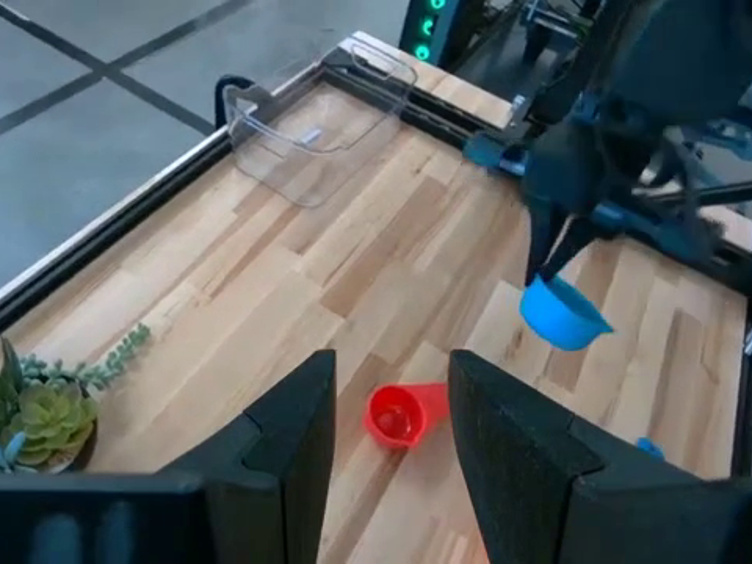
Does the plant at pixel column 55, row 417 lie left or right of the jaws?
Left
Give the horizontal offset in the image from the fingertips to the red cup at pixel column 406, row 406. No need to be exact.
Right by 4 cm
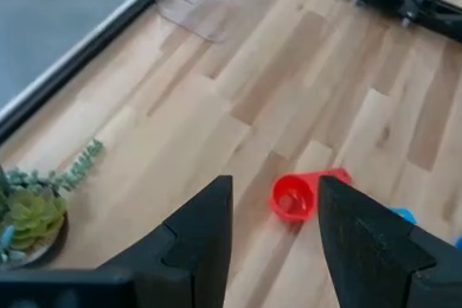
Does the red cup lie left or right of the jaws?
Right
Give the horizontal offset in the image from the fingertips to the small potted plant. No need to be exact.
Left by 26 cm
